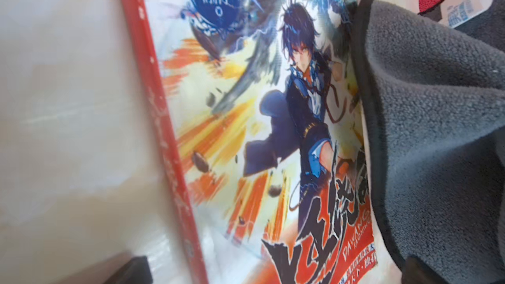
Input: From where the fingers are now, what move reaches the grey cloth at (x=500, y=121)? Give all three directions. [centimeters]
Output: 10.9 centimeters to the right; 3.0 centimeters up; 5.0 centimeters forward
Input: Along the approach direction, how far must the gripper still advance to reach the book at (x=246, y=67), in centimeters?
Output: 5.9 centimeters
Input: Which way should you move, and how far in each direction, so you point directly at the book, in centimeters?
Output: 1.5 centimeters to the left; 5.2 centimeters up
